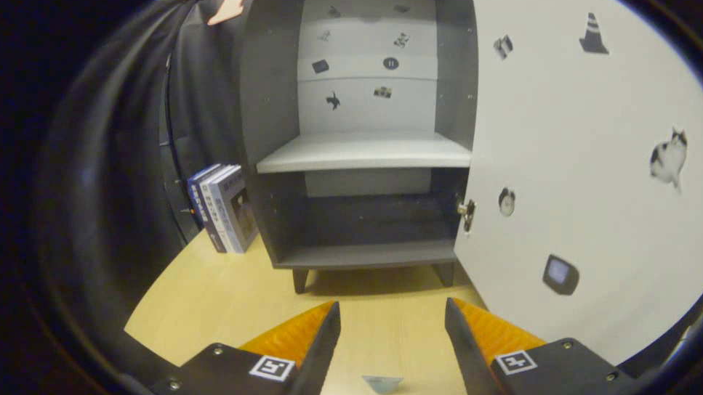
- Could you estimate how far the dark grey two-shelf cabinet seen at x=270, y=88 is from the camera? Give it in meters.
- about 0.376 m
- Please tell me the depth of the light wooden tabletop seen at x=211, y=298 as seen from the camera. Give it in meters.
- about 0.457 m
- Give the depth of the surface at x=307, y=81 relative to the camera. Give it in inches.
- about 21.0 in
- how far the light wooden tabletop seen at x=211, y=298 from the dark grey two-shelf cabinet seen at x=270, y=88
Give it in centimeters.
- about 53.5 cm
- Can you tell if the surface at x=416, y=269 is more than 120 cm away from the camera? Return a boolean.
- false
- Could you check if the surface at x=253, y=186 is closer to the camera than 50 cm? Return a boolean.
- true
